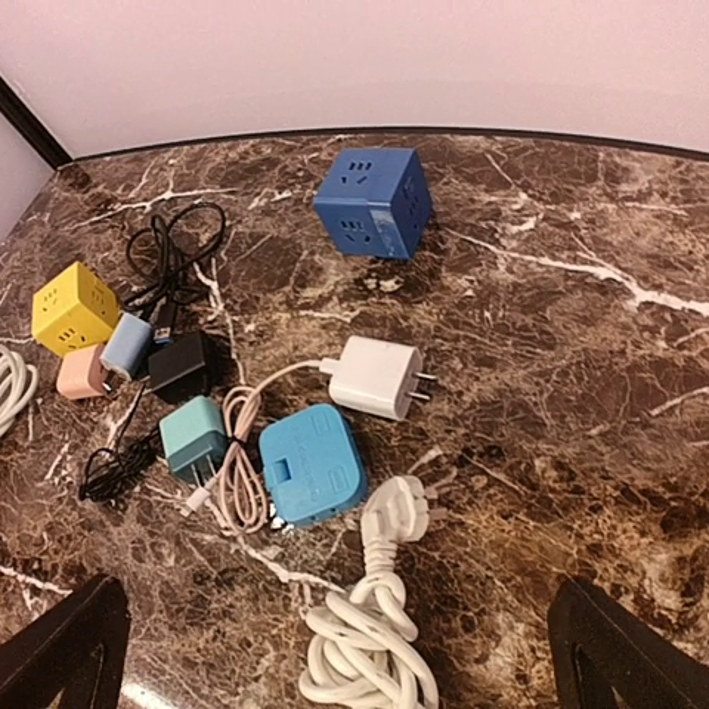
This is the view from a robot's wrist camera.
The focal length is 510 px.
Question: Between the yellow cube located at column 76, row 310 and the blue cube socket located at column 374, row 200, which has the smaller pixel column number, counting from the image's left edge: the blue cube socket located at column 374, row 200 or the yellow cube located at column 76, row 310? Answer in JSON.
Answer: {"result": "the yellow cube"}

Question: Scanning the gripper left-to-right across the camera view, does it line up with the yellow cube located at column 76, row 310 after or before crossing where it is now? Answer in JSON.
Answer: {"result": "before"}

